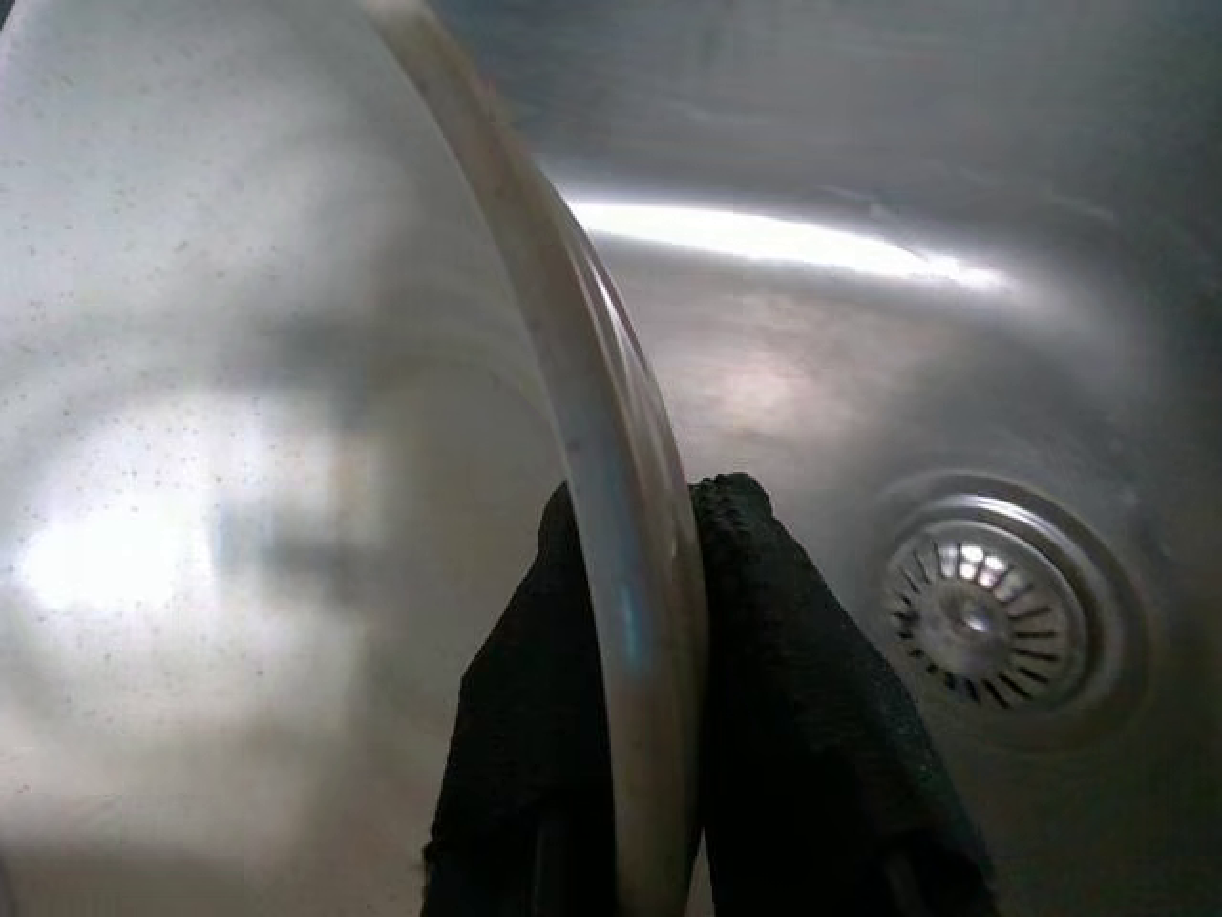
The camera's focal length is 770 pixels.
What width must the gripper clear to close on the drain located at (986, 616) in metres?
Answer: 0.073 metres
Quick one: depth of the drain located at (986, 616) in metres?
Answer: 0.291 metres
